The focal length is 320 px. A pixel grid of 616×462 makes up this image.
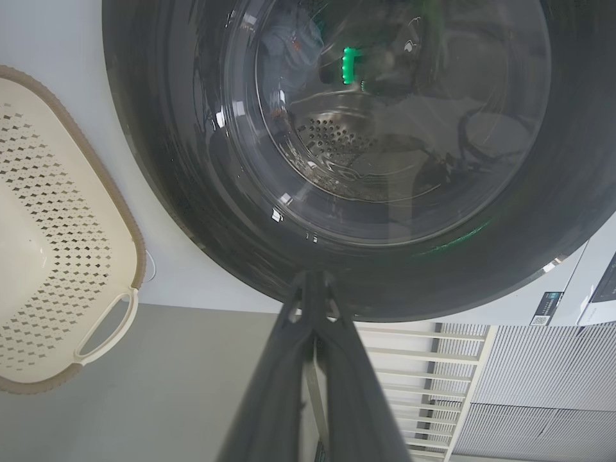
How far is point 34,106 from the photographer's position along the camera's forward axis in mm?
303

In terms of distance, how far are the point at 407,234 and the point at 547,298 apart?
184 millimetres

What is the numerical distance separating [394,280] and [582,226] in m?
0.181

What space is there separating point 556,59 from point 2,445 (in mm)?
689

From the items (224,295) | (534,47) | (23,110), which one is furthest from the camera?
(224,295)

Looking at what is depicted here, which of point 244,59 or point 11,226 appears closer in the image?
point 244,59

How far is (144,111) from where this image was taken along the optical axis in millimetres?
275

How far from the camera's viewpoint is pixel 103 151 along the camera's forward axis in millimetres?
358

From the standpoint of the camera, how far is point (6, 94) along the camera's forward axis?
286 mm

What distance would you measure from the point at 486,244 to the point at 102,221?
0.447m

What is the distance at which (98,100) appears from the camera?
0.321 meters

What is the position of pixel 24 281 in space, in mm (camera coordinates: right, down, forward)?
(-364, 65, 407)

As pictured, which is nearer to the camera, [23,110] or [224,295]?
[23,110]

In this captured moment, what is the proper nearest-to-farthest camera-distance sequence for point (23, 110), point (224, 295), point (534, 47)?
1. point (534, 47)
2. point (23, 110)
3. point (224, 295)

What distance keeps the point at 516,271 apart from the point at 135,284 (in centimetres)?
44.7

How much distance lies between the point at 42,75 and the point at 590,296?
0.635m

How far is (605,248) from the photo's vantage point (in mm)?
294

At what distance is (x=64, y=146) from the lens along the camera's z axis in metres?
0.338

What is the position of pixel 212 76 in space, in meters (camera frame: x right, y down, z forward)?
(-0.082, -0.133, 0.269)

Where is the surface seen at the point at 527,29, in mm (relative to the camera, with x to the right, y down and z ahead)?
(167, -153, 221)

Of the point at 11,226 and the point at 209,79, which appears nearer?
the point at 209,79

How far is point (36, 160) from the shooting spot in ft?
1.148

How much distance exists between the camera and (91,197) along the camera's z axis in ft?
1.255
